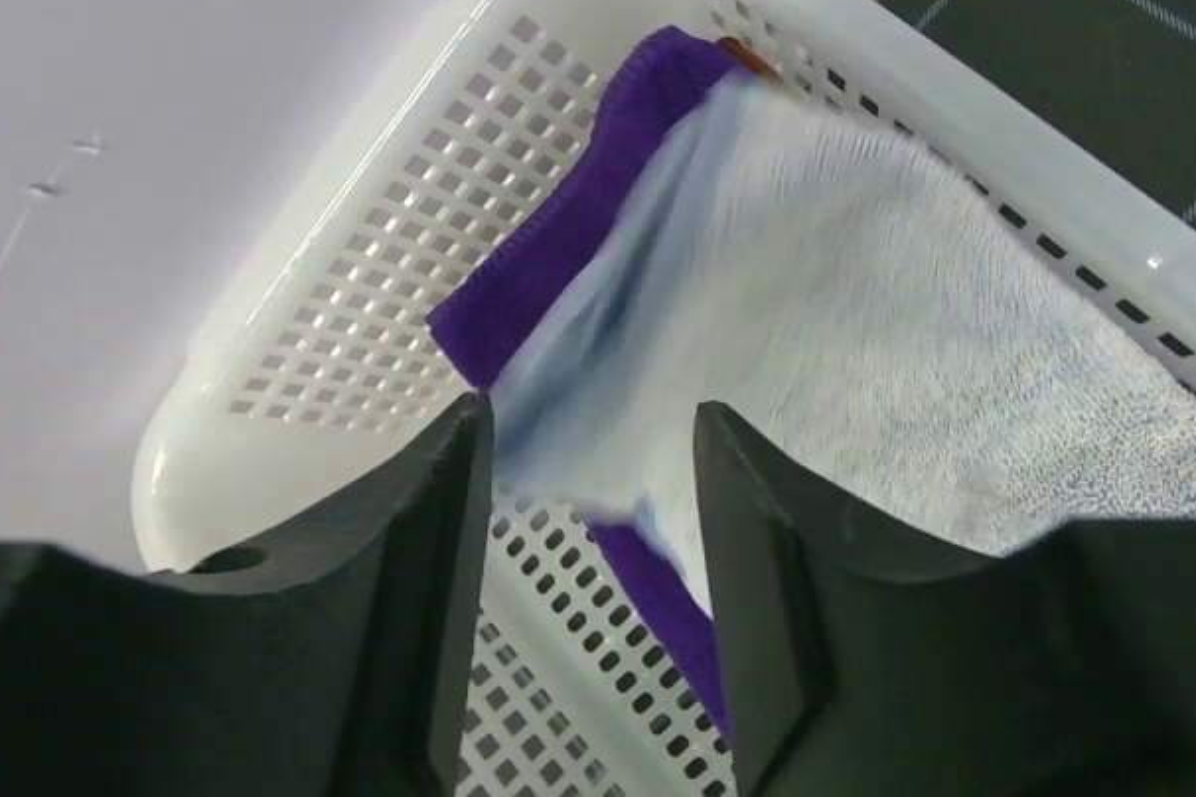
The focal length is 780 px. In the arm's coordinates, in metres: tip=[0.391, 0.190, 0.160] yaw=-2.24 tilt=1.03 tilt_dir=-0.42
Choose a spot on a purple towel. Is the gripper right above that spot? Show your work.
Purple towel: at (673, 68)
Where the gripper would land: (683, 418)
Offset right in the picture ≈ 0.005 m
Offset up in the picture ≈ 0.087 m
Picture right, in the arm's axes = (cos(yaw), sin(yaw)) = (cos(-2.24), sin(-2.24)) = (-0.620, -0.784)
Picture up, in the arm's axes = (-sin(yaw), cos(yaw)) = (0.784, -0.620)
Move = offset right × picture right + offset up × picture up = 0.005 × (-0.620, -0.784) + 0.087 × (0.784, -0.620) = (0.065, -0.058) m
Target = tip + move = (0.391, 0.190) + (0.065, -0.058) = (0.456, 0.132) m
Length of the move = √(0.065² + (-0.058)²) = 0.087 m
Lined up (within 0.02 m)? 0.087 ≥ 0.02, so no
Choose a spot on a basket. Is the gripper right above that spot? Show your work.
Basket: at (314, 373)
Where the gripper would land: (683, 418)
Offset right in the picture ≈ -0.137 m
Offset up in the picture ≈ 0.015 m
Picture right, in the arm's axes = (cos(yaw), sin(yaw)) = (cos(-2.24), sin(-2.24)) = (-0.620, -0.784)
Picture up, in the arm's axes = (-sin(yaw), cos(yaw)) = (0.784, -0.620)
Move = offset right × picture right + offset up × picture up = -0.137 × (-0.620, -0.784) + 0.015 × (0.784, -0.620) = (0.097, 0.098) m
Target = tip + move = (0.391, 0.190) + (0.097, 0.098) = (0.488, 0.288) m
Length of the move = √(0.097² + 0.098²) = 0.138 m
Lined up (within 0.02 m)? 0.138 ≥ 0.02, so no
